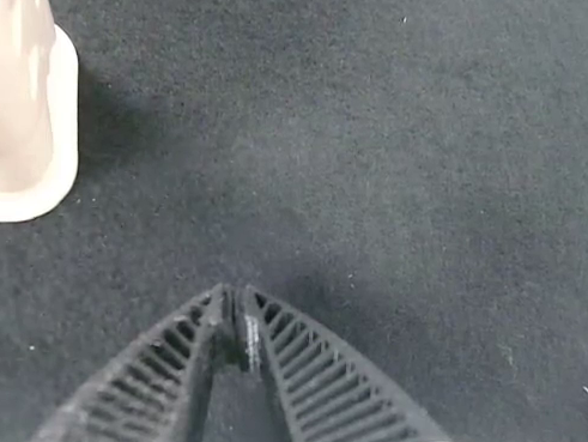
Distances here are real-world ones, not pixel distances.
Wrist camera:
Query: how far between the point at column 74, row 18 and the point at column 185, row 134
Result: 56 millimetres.
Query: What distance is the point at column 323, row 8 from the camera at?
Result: 206 millimetres.
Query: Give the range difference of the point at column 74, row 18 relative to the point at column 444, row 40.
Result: -31 millimetres.
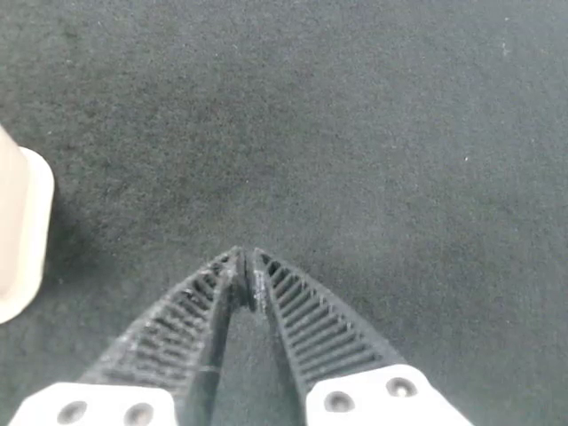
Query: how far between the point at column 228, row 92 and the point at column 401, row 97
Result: 91 millimetres.
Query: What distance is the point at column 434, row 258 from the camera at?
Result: 185 millimetres.
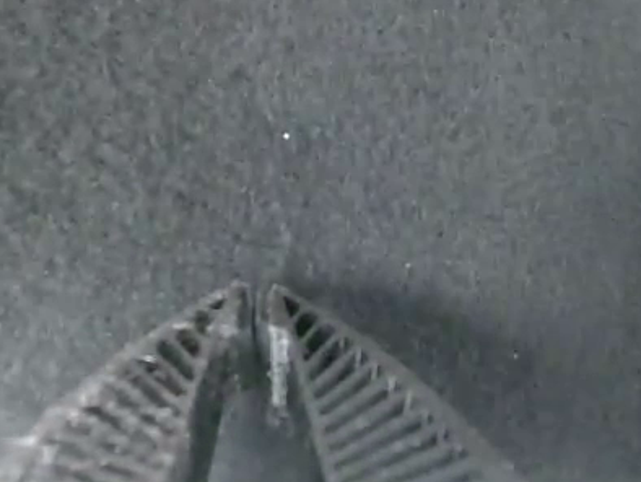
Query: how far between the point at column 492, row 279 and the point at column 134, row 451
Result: 78 millimetres.
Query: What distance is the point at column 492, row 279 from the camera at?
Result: 141 millimetres.
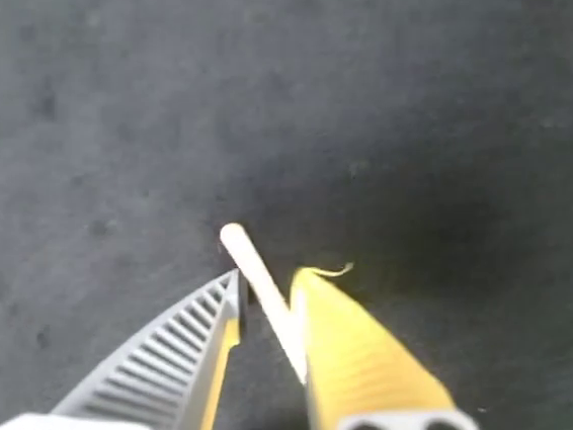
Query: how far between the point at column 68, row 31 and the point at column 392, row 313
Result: 104 millimetres.
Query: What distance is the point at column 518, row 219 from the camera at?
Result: 116 millimetres.
